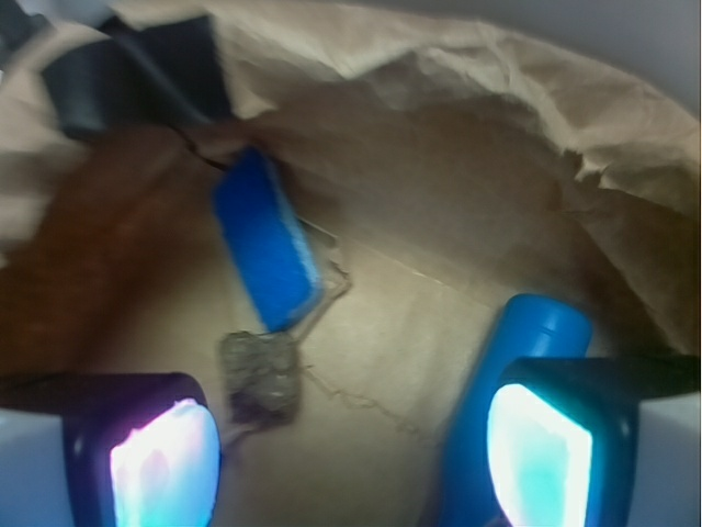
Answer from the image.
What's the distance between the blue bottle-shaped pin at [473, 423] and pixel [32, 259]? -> That's roughly 0.184 m.
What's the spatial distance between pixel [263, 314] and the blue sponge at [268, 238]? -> About 0.030 m.
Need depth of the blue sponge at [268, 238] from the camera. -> The blue sponge at [268, 238] sits about 0.146 m away.
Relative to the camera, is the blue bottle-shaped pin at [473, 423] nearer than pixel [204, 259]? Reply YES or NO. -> YES
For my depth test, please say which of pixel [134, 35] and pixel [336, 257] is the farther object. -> Pixel [336, 257] is further.
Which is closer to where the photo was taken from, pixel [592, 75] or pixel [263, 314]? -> Closer: pixel [592, 75]
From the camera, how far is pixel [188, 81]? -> Close to 0.076 m.
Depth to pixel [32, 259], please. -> That's 0.140 m.
